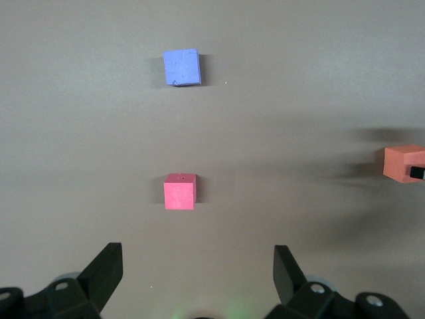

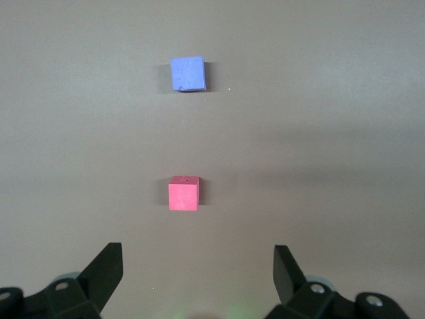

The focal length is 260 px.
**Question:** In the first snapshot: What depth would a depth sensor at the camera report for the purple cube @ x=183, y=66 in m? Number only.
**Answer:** 0.464

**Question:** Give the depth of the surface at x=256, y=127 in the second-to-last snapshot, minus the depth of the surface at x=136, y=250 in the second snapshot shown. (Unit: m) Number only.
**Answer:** -0.092

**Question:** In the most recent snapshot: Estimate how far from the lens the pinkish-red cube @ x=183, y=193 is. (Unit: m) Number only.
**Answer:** 0.544

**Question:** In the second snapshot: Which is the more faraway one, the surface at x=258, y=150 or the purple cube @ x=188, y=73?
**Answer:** surface at x=258, y=150

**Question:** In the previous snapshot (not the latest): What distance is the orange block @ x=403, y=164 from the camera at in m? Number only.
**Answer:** 0.506

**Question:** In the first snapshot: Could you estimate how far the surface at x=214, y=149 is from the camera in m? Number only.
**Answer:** 0.562

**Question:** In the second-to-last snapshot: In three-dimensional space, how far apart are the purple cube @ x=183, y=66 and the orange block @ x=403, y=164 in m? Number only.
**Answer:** 0.468

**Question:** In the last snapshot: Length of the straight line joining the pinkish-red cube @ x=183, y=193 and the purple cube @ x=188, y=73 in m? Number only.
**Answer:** 0.242

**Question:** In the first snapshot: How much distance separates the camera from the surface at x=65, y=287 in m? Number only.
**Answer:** 0.103

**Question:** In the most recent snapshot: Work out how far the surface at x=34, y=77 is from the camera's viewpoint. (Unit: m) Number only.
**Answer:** 0.552

